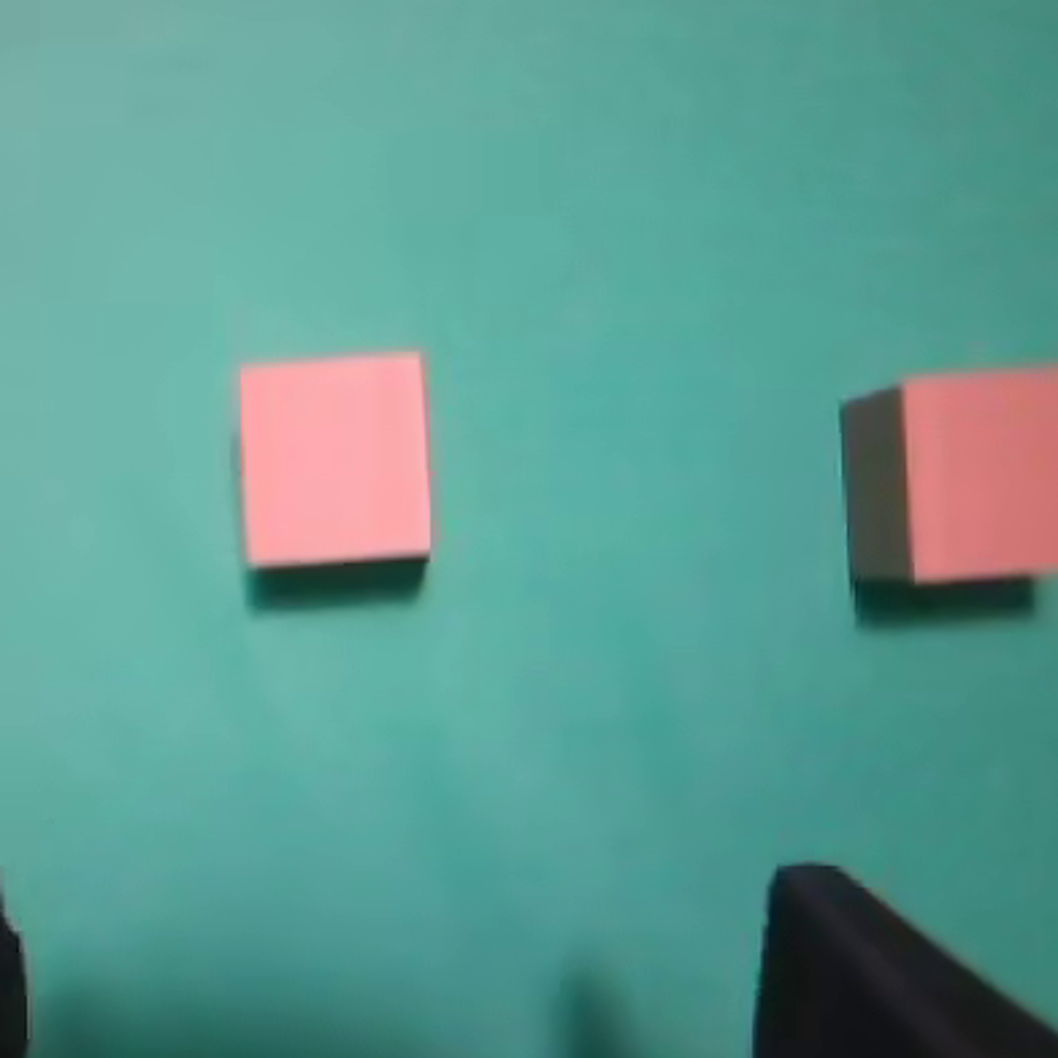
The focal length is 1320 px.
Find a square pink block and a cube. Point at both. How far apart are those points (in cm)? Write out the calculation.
Square pink block: at (336, 428), depth: about 21.3 cm
Cube: at (972, 469), depth: about 20.9 cm
Difference across the image: about 10.0 cm
Depth difference = 21.3 - 20.9 = 0.4 cm
Total distance = sqrt(difference across the image^2 + depth difference^2) = sqrt(10.0^2 + 0.4^2) = 10.0 cm
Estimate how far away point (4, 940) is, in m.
0.112
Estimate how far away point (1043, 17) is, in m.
0.237
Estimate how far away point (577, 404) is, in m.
0.238
